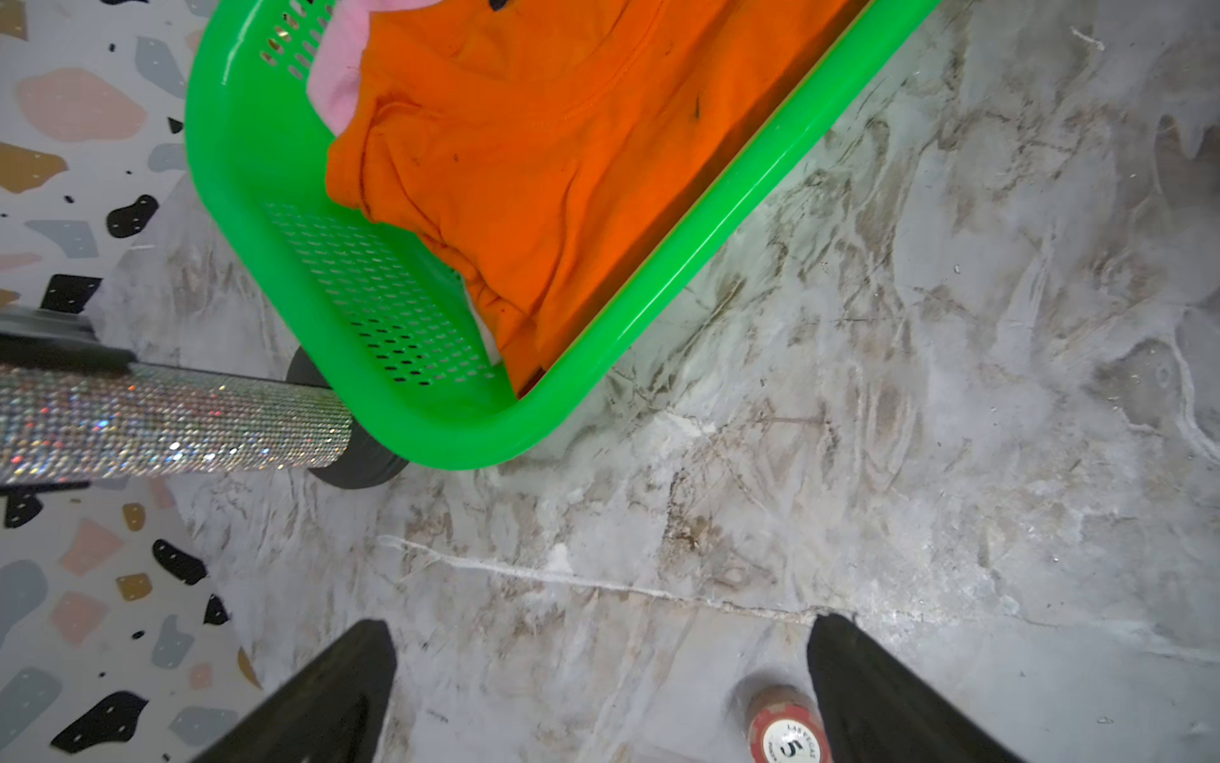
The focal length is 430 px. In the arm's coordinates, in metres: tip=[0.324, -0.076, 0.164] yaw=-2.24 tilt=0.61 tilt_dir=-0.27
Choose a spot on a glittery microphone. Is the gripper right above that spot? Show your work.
Glittery microphone: pixel (164, 422)
Spot straight below the gripper: (674, 512)
Gap right in the image ≈ -0.160 m
Gap up in the image ≈ 0.046 m
Image right, in the arm's axes = (cos(yaw), sin(yaw)) = (cos(-2.24), sin(-2.24)) = (-0.620, -0.784)
Image up, in the arm's axes = (-sin(yaw), cos(yaw)) = (0.784, -0.620)
Move = gap right × image right + gap up × image up = -0.160 × (-0.620, -0.784) + 0.046 × (0.784, -0.620) = (0.135, 0.097) m
New position = tip + move = (0.324, -0.076) + (0.135, 0.097) = (0.459, 0.021) m
Length of the move = √(0.135² + 0.097²) = 0.166 m
Lined up (within 0.02 m)? 0.166 ≥ 0.02, so no
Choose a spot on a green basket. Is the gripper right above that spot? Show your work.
Green basket: pixel (422, 437)
Spot straight below the gripper: (674, 512)
Gap right in the image ≈ -0.093 m
Gap up in the image ≈ 0.041 m
Image right, in the arm's axes = (cos(yaw), sin(yaw)) = (cos(-2.24), sin(-2.24)) = (-0.620, -0.784)
Image up, in the arm's axes = (-sin(yaw), cos(yaw)) = (0.784, -0.620)
Move = gap right × image right + gap up × image up = -0.093 × (-0.620, -0.784) + 0.041 × (0.784, -0.620) = (0.090, 0.047) m
New position = tip + move = (0.324, -0.076) + (0.090, 0.047) = (0.414, -0.029) m
Length of the move = √(0.090² + 0.047²) = 0.102 m
Lined up (within 0.02 m)? 0.102 ≥ 0.02, so no
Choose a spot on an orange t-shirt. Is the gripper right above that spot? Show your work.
Orange t-shirt: pixel (548, 152)
Spot straight below the gripper: (674, 512)
Gap right in the image ≈ -0.057 m
Gap up in the image ≈ 0.179 m
Image right, in the arm's axes = (cos(yaw), sin(yaw)) = (cos(-2.24), sin(-2.24)) = (-0.620, -0.784)
Image up, in the arm's axes = (-sin(yaw), cos(yaw)) = (0.784, -0.620)
Move = gap right × image right + gap up × image up = -0.057 × (-0.620, -0.784) + 0.179 × (0.784, -0.620) = (0.176, -0.066) m
New position = tip + move = (0.324, -0.076) + (0.176, -0.066) = (0.500, -0.142) m
Length of the move = √(0.176² + (-0.066)²) = 0.188 m
Lined up (within 0.02 m)? 0.188 ≥ 0.02, so no
